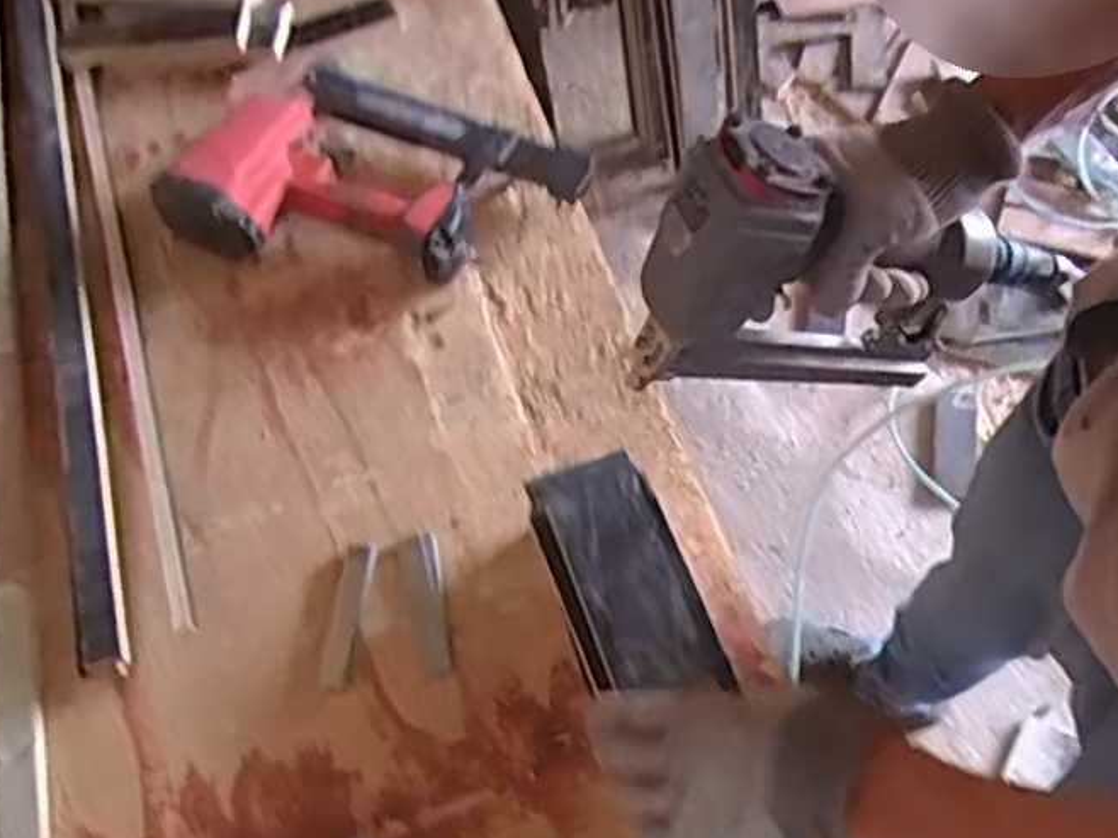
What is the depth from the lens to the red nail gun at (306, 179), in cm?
88.4
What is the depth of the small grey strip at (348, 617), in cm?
75.6
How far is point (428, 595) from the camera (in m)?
0.757
